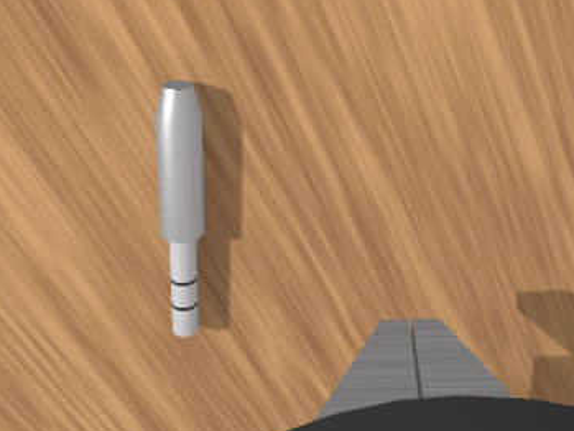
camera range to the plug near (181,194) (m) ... 0.143
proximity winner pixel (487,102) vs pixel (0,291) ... pixel (487,102)
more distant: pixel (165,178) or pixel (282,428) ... pixel (282,428)
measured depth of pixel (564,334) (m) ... 0.173
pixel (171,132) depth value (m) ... 0.135
